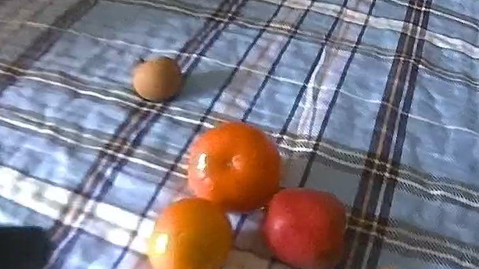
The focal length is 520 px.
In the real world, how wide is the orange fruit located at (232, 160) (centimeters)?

About 3.9cm

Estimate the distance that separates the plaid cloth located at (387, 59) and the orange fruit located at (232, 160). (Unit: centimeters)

About 15.0cm

